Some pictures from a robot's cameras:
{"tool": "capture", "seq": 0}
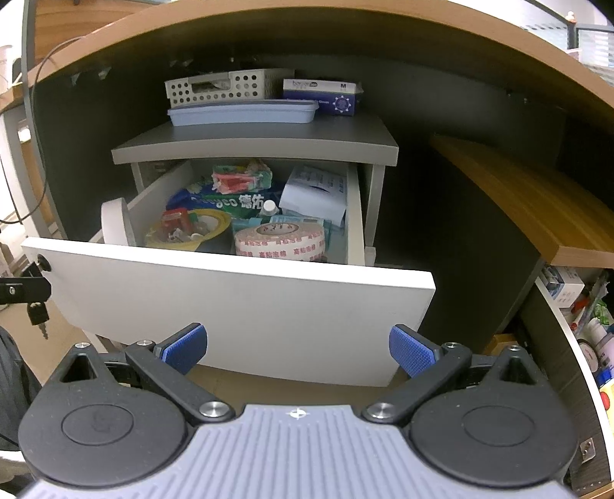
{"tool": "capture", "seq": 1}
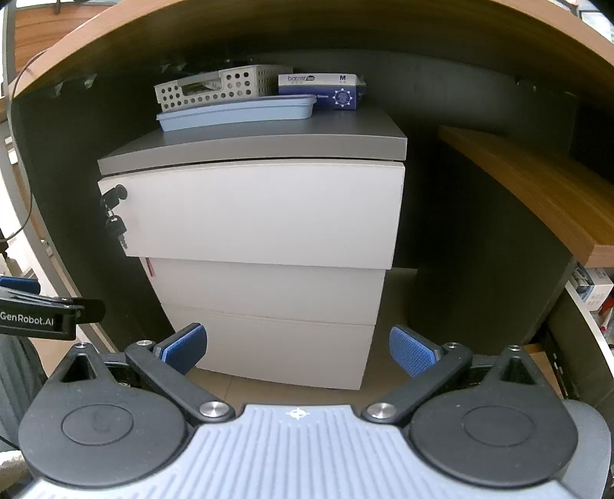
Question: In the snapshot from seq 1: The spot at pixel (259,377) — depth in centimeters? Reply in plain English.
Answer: 60.5 cm, roughly.

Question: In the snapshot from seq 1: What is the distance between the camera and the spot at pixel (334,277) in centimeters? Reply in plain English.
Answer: 38.6 cm.

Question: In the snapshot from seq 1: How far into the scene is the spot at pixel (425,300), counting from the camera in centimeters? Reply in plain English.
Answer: The spot at pixel (425,300) sits about 65.1 cm away.

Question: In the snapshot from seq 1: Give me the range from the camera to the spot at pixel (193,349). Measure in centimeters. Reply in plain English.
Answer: 10.6 cm from the camera.

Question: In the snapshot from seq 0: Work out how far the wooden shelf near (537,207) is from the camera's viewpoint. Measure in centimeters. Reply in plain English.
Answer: Estimated at 25.9 cm.

